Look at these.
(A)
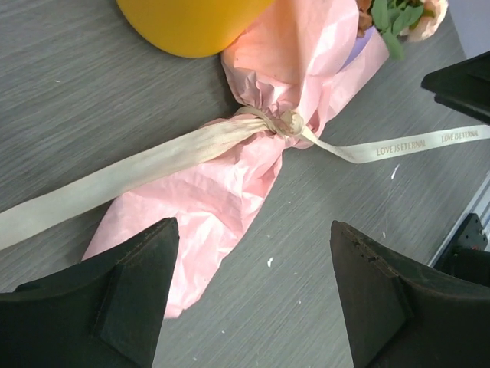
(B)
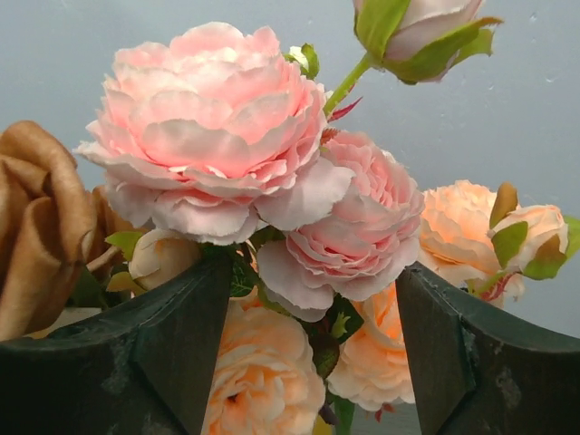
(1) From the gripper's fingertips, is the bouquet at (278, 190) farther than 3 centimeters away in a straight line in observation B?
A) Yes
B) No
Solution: A
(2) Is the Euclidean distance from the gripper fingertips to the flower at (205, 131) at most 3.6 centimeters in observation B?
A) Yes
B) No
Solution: B
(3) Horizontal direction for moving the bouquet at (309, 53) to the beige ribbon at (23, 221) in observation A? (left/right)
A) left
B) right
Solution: A
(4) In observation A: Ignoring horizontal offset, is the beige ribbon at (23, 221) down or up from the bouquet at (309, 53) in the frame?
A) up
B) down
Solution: B
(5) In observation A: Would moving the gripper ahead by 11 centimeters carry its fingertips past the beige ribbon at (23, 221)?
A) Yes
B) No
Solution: A
